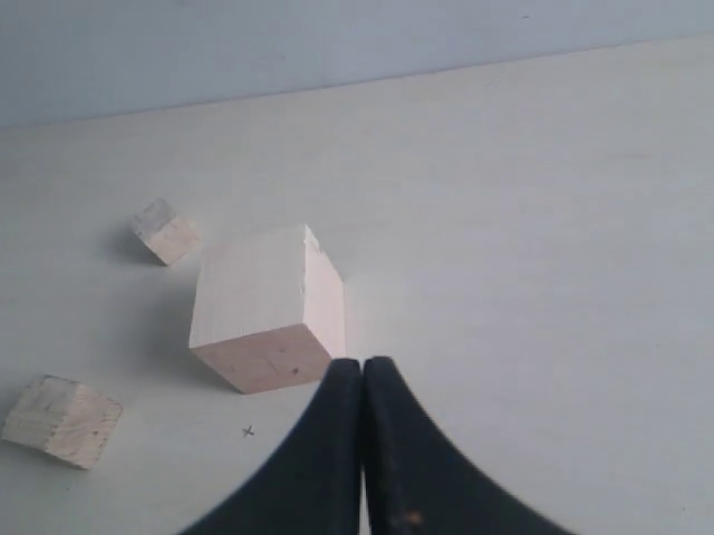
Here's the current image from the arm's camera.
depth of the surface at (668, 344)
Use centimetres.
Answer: 33.5
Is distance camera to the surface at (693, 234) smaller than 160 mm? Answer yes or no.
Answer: No
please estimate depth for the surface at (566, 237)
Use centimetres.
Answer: 40.2
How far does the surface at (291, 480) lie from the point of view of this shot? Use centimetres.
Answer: 7.2
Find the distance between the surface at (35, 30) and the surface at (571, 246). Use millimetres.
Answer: 630
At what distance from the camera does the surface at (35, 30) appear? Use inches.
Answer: 25.2
